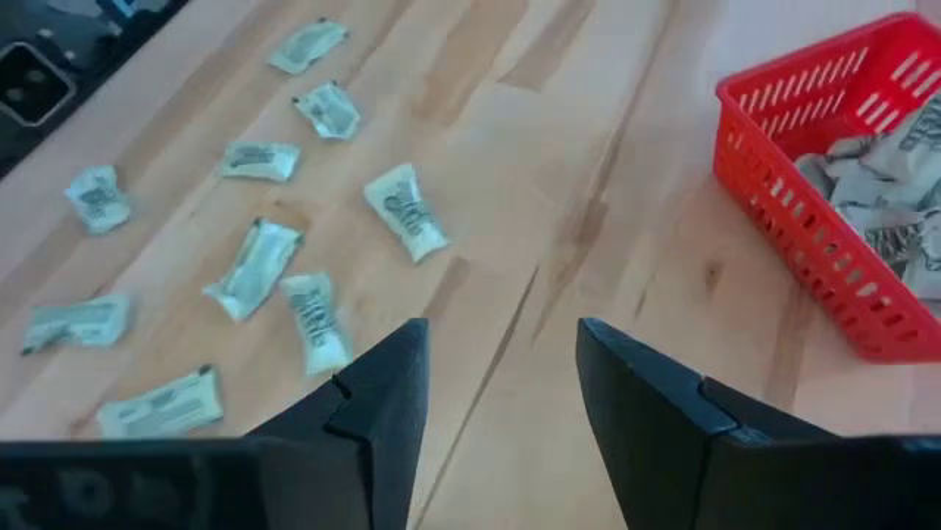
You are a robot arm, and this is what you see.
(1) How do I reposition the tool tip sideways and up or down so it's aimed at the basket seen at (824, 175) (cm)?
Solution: right by 17.1 cm / up by 1.2 cm
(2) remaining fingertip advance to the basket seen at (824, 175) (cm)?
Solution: 14.6 cm
